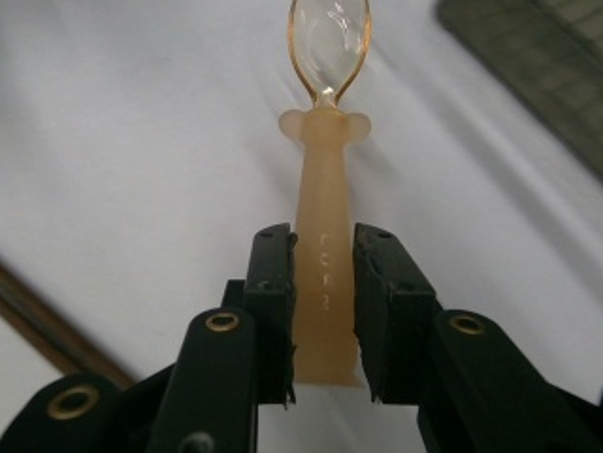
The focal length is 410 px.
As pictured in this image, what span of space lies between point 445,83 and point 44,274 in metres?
0.16

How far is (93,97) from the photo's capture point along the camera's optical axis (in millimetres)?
154

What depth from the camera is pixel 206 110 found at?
0.15 meters

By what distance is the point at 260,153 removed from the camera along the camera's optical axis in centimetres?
14.5

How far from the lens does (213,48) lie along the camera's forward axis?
0.16 m

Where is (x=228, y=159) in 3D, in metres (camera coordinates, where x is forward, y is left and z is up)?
(0.144, 0.026, 0.024)

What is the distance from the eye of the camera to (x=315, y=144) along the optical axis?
101 mm

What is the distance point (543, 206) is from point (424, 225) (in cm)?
4.0

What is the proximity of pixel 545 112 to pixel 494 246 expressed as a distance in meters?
0.05

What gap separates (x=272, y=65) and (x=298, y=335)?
116 millimetres

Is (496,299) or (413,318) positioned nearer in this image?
(413,318)

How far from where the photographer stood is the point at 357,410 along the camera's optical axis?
115 millimetres

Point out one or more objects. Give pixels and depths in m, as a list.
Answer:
- translucent peach-coloured spoon [326, 218]: 0.091 m

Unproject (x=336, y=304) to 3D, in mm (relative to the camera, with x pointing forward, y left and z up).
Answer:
(83, -7, -16)

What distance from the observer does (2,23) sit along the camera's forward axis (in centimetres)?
16.8

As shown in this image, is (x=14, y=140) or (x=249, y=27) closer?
(x=14, y=140)

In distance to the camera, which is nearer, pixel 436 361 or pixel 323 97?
pixel 436 361

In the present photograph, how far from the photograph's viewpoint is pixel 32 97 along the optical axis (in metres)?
0.15
